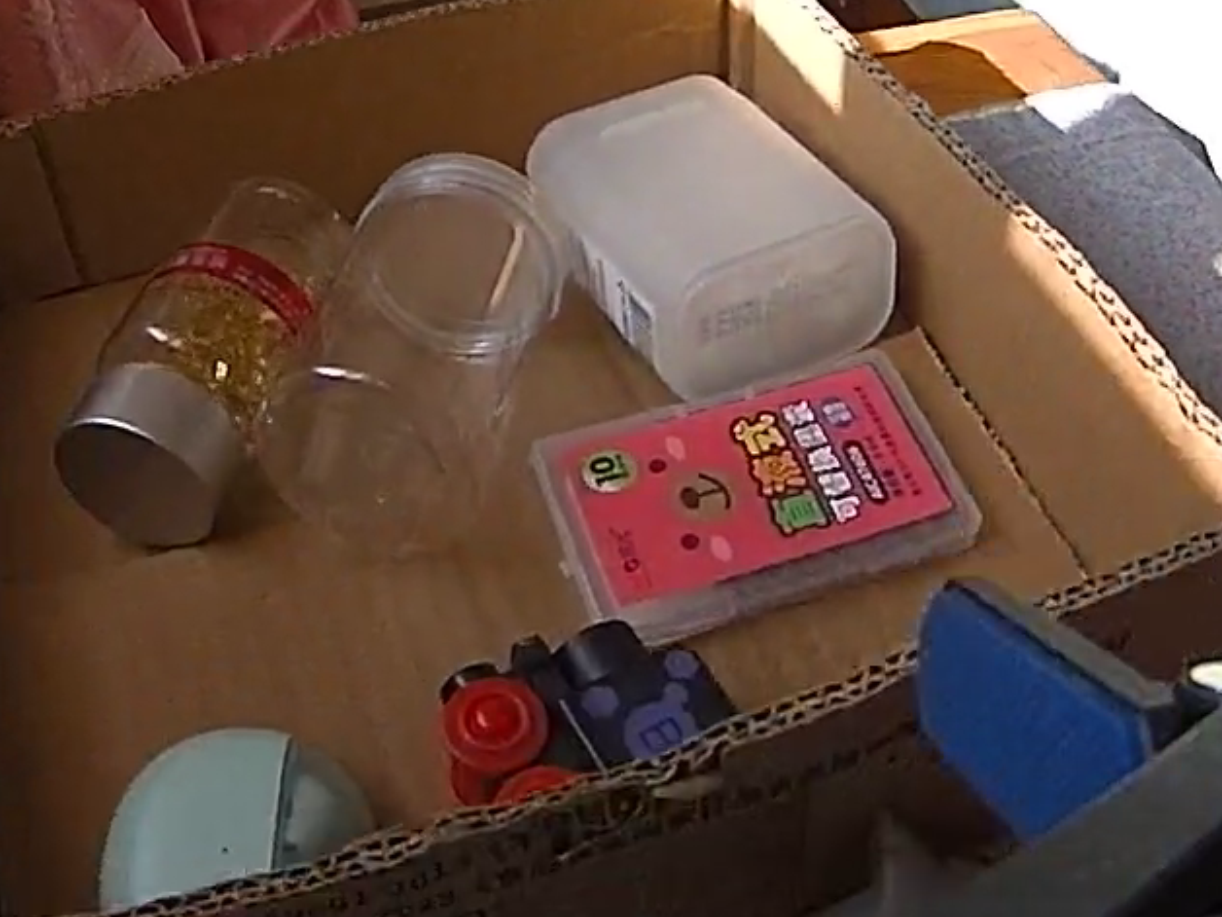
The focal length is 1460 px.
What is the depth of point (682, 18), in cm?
42.7
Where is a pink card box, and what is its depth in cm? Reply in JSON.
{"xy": [750, 487], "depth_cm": 31.2}
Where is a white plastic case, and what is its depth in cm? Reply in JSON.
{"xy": [711, 234], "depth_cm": 34.1}
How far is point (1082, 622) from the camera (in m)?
0.218
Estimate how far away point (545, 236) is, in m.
0.355
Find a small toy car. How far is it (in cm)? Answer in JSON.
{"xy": [584, 692], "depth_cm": 26.1}
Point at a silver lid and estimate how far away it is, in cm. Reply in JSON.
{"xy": [144, 464], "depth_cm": 31.4}
